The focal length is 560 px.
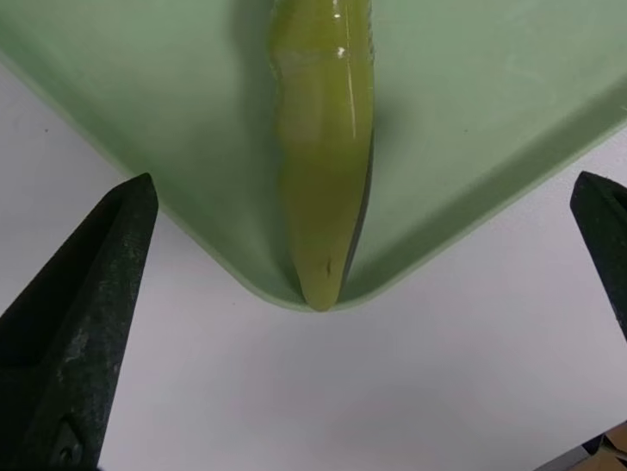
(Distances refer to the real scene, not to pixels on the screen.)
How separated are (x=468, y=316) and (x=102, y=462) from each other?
0.572ft

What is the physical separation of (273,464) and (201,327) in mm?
83

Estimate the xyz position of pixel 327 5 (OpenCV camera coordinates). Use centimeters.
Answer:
(0.4, -5.6, 13.2)

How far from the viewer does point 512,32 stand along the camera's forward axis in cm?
16.6

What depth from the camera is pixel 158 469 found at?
0.26 m

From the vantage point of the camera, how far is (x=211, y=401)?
0.779 ft

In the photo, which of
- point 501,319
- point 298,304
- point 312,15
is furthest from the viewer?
point 501,319

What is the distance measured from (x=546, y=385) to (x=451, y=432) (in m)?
0.05

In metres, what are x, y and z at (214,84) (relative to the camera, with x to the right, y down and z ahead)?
(-0.031, -0.047, 0.170)

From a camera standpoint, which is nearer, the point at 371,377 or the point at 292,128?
the point at 292,128

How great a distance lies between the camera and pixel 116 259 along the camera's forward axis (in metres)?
0.10

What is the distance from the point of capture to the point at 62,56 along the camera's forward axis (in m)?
0.17

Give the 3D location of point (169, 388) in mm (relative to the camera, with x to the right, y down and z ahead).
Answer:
(-60, 63, 234)

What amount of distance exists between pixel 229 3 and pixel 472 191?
0.10 m

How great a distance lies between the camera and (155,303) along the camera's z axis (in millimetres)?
212

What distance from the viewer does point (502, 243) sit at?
0.668 ft

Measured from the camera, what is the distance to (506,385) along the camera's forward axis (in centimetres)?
23.8

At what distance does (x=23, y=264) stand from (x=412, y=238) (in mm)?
140

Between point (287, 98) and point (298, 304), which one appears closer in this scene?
point (287, 98)

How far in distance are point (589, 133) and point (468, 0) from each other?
5.8 centimetres

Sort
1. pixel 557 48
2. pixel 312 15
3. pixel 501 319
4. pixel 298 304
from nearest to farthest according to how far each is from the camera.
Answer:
pixel 312 15 → pixel 557 48 → pixel 298 304 → pixel 501 319

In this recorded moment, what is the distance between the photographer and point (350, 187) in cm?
16.0

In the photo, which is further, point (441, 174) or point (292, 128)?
point (441, 174)
